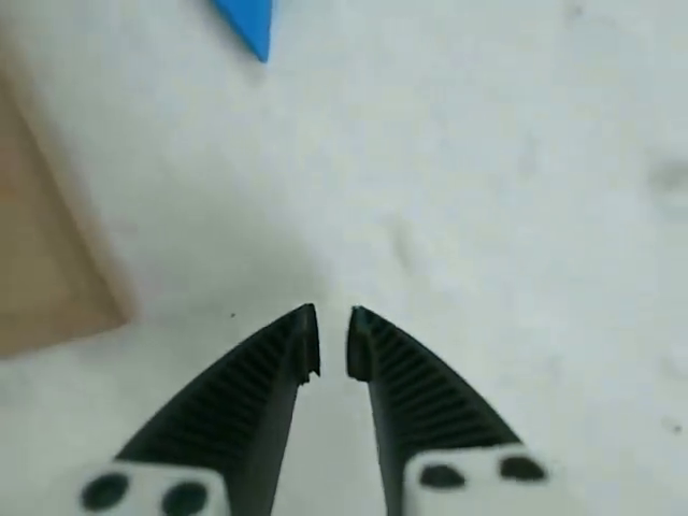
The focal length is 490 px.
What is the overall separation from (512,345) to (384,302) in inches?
1.65

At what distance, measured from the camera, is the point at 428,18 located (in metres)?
0.12

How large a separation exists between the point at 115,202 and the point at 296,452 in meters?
0.10

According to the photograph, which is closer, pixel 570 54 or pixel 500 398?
pixel 570 54

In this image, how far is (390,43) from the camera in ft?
0.40

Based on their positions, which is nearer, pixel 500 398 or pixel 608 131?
pixel 608 131

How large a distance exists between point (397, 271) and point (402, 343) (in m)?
0.03

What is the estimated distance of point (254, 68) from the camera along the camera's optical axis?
0.405ft

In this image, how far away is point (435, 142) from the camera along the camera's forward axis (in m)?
0.13

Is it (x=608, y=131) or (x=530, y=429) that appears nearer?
(x=608, y=131)

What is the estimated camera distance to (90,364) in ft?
0.51

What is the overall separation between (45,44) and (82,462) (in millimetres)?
135

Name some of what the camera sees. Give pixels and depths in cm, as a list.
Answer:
- blue triangle (245, 23): 11.6 cm

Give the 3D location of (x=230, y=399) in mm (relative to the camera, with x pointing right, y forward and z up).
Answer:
(-21, 96, -29)

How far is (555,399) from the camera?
0.16 meters

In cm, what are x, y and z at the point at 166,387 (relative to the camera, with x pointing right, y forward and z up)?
(-5.6, 16.0, -4.5)

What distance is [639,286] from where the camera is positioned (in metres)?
0.14

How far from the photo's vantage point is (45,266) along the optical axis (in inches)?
5.62
